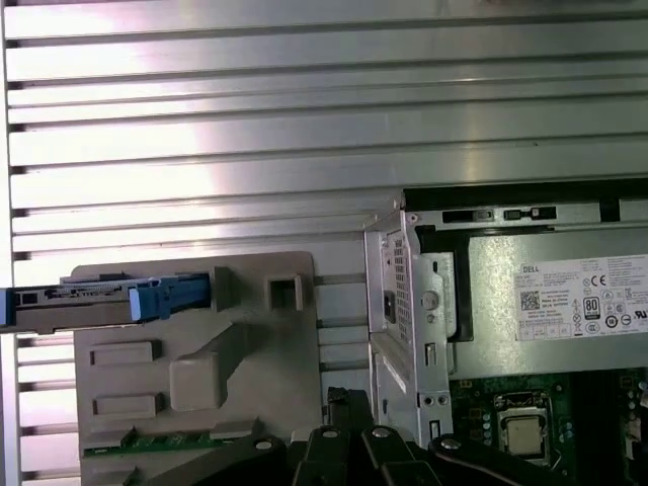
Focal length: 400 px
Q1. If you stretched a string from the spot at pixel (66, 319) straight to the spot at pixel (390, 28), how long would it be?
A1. About 36.0 cm

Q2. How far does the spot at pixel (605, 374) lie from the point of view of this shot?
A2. About 35.2 cm

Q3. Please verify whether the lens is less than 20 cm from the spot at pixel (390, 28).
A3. No

